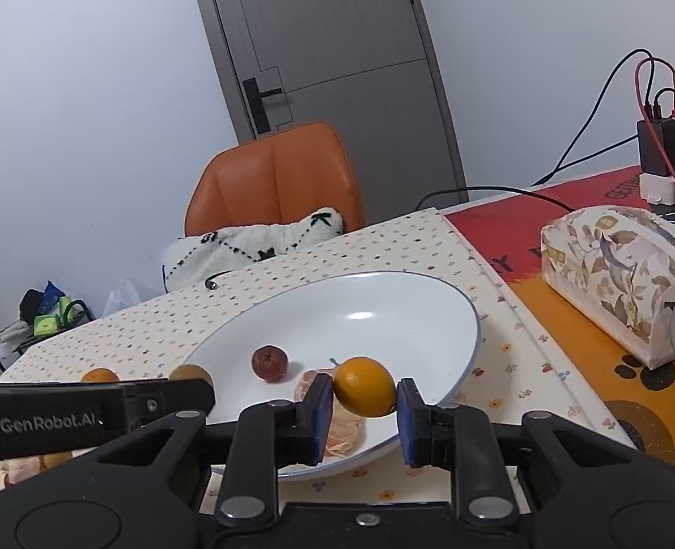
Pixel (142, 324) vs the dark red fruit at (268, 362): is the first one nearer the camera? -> No
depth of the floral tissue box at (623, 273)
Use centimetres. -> Approx. 21.0 cm
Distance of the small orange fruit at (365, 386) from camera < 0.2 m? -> Yes
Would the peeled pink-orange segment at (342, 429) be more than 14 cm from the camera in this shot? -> Yes
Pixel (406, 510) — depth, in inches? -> Approx. 2.2 in
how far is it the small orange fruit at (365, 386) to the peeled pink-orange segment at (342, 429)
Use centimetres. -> Approx. 10.5 cm
